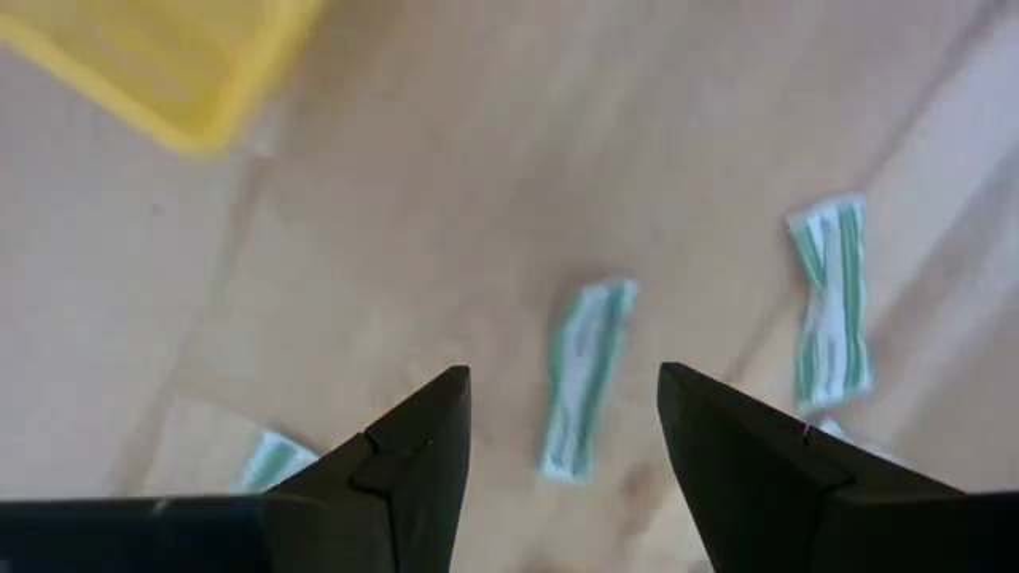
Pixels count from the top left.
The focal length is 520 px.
- width of the green-striped packet near <583, 379>: 2.5 centimetres
- distance camera to the green-striped packet near <583, 379>: 19.6 centimetres
